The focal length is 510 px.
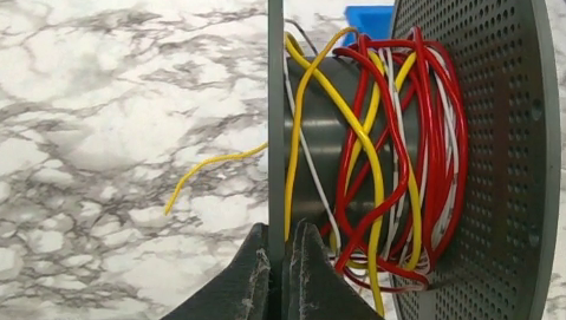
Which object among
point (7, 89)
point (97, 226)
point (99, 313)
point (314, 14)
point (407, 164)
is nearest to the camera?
point (407, 164)

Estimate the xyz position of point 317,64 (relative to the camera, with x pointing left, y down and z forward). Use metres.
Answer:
(-0.012, -0.032, 0.174)

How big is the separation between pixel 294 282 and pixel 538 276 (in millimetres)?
62

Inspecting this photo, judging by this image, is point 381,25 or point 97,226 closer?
point 97,226

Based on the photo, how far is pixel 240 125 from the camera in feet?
1.89

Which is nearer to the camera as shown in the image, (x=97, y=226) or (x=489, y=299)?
(x=489, y=299)

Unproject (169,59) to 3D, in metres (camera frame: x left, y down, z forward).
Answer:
(0.131, -0.117, 0.606)

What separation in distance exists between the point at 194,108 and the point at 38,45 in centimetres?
18.4

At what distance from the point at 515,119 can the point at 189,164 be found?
1.450 ft

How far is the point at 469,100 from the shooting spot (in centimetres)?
15.0

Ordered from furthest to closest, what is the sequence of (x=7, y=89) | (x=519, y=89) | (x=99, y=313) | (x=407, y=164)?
(x=7, y=89), (x=99, y=313), (x=407, y=164), (x=519, y=89)

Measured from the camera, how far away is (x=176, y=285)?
473mm

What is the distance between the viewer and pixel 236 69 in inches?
24.37

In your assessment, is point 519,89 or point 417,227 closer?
point 519,89

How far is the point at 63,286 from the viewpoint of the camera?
1.489 ft

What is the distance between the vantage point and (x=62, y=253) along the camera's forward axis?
0.47m

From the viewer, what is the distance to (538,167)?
0.12 metres

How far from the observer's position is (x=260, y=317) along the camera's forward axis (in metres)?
0.08

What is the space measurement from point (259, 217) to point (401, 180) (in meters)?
0.38

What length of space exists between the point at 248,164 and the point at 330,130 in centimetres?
39.1

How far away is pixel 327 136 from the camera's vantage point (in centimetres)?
16.6

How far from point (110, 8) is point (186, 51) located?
0.348 feet

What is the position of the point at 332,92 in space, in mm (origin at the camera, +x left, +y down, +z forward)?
(-17, -22, 168)
